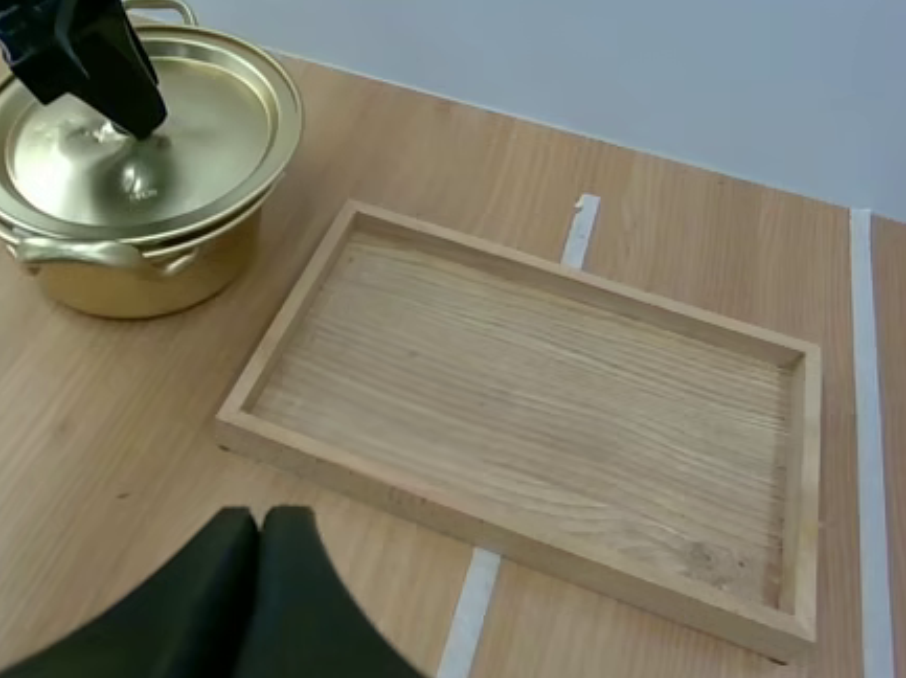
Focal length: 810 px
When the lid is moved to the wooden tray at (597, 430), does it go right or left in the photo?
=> right
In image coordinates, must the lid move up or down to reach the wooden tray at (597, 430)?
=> down
